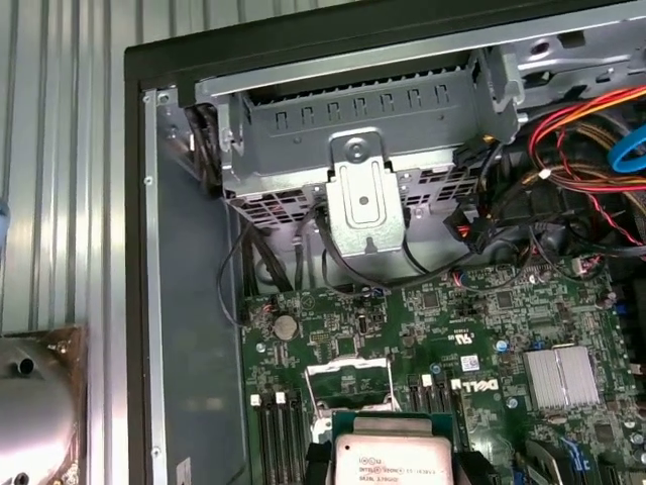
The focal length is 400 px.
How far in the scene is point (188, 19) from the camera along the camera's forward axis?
0.220 metres

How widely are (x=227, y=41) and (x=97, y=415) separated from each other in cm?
17.6

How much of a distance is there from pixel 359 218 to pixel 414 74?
0.211ft

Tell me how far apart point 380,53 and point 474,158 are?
0.181 feet

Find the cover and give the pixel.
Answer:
(348, 365)

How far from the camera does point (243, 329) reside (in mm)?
205

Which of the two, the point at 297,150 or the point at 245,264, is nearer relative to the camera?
the point at 297,150

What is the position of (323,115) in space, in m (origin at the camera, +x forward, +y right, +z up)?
(0.173, 0.000, 0.057)

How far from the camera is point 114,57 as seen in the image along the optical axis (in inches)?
8.54

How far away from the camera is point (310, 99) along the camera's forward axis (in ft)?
0.572

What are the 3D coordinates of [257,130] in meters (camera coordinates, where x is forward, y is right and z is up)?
(0.176, -0.029, 0.052)

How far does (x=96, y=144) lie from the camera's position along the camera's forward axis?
19.9cm

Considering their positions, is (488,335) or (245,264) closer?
(488,335)

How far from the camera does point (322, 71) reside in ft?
0.475

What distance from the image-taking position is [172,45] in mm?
155

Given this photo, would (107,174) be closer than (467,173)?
No

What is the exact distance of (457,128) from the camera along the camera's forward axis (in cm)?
16.3

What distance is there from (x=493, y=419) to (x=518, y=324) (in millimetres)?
46
